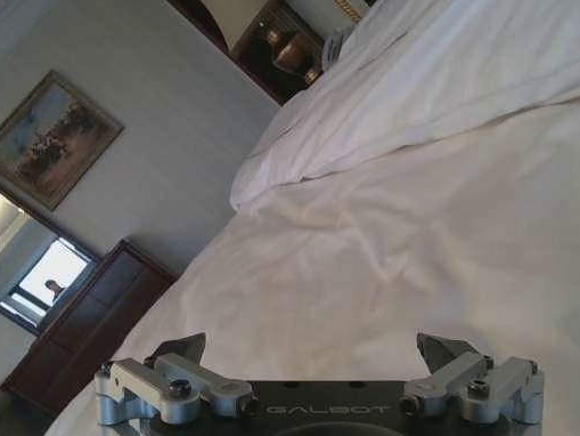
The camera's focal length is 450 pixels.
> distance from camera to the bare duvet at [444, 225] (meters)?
0.35 m
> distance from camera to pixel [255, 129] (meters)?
3.60 m
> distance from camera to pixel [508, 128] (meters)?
0.39 m
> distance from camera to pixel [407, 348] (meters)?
0.29 m
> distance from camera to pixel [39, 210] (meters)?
3.15 m
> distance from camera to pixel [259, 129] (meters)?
3.60 m
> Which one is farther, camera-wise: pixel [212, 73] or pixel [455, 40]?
pixel [212, 73]
